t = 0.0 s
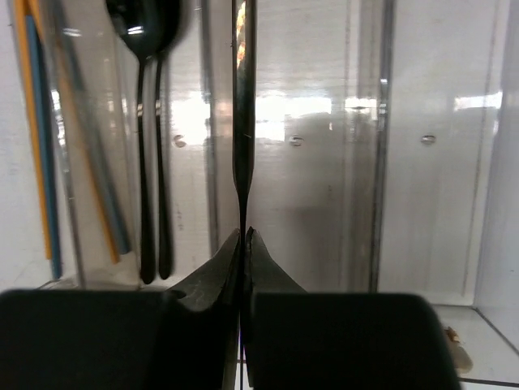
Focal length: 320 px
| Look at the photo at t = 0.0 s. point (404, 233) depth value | 20.5 centimeters. |
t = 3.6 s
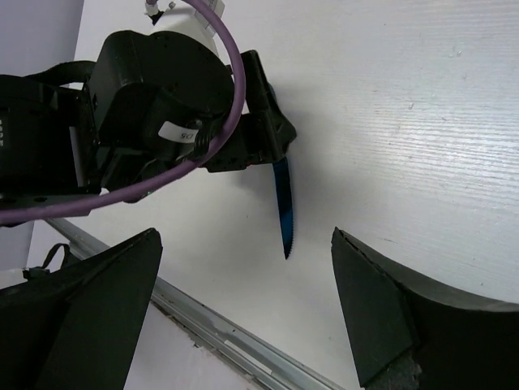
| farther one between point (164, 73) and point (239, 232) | Point (239, 232). |
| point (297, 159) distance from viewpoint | 36.6 centimeters. |
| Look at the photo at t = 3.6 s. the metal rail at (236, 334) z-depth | 40.2 centimeters. |
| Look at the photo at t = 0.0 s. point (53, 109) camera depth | 22.4 centimeters. |
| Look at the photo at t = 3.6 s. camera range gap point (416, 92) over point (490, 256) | 4.1 centimeters. |
